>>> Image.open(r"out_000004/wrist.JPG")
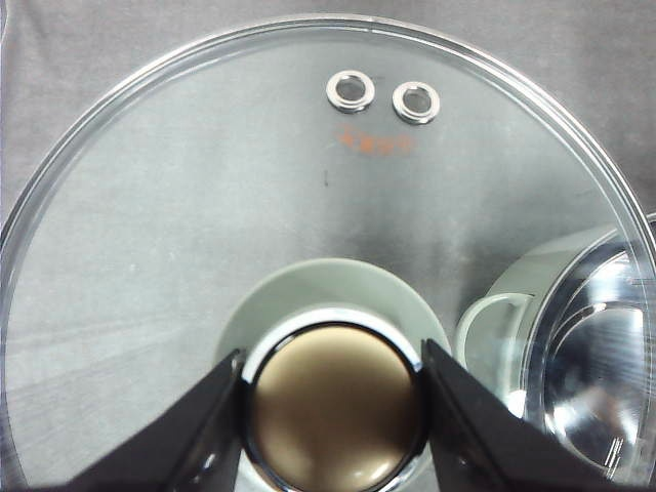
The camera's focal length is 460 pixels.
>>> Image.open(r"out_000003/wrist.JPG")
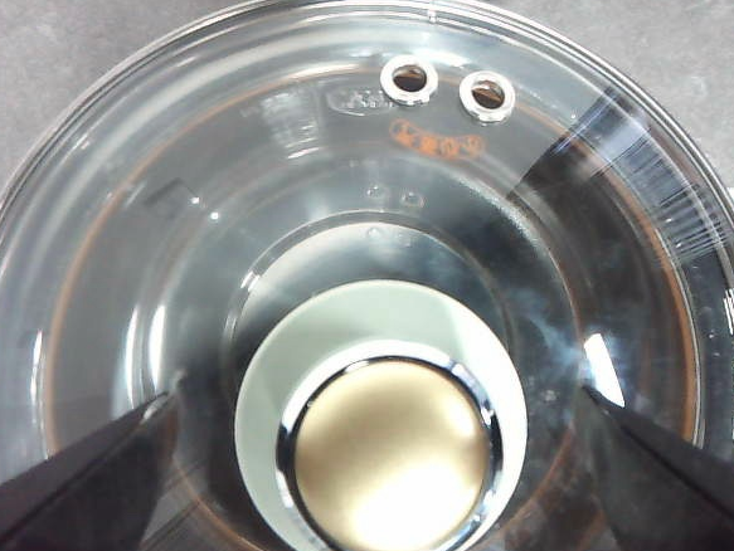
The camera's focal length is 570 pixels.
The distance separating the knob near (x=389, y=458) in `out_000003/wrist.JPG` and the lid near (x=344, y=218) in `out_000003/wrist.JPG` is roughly 168 mm.
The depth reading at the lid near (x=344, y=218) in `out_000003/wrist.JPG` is 267 mm.
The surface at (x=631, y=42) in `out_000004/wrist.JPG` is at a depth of 468 mm.
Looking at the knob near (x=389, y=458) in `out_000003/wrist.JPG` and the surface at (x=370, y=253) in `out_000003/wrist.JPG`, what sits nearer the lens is the knob near (x=389, y=458) in `out_000003/wrist.JPG`.
